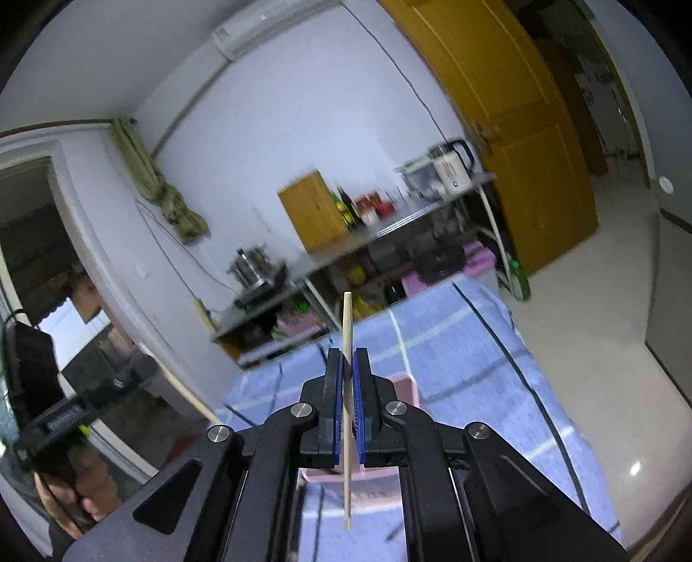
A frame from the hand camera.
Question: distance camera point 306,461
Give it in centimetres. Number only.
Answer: 6.5

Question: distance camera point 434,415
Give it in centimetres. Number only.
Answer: 34.4

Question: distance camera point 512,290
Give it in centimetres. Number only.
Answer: 132.4

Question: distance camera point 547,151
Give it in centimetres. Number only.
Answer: 104.0

